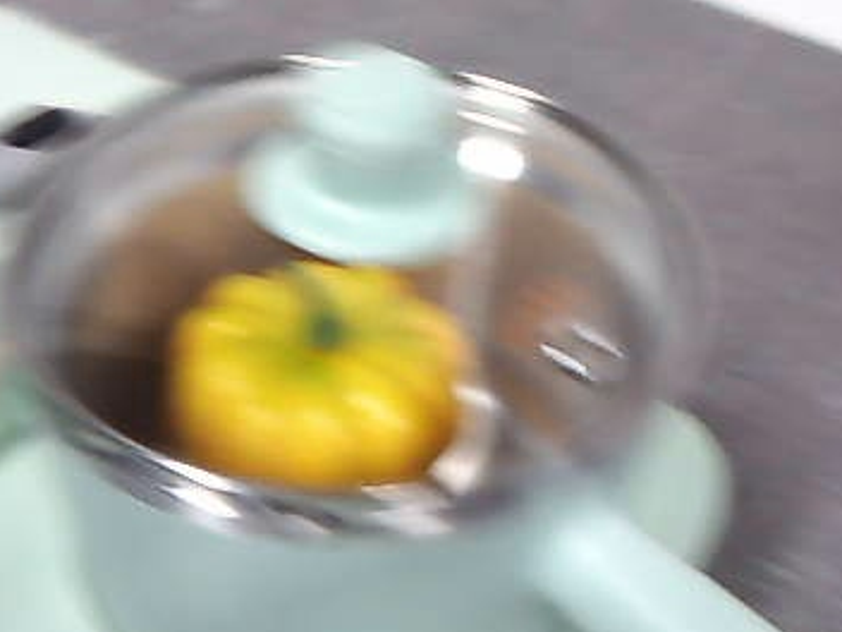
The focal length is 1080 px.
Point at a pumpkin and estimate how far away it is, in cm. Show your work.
Location: (314, 377)
Edge pixels: (169, 369), (456, 382)
Apparent size = √((456 - 169)² + (382 - 369)²) = 287 px
Physical size ≈ 7.7 cm
Depth = focal length × physical size / apparent size = 1080 × 7.7 / 287 = 29.0 cm
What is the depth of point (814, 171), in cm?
55.6
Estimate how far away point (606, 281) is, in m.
0.255
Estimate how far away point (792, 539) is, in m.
0.395
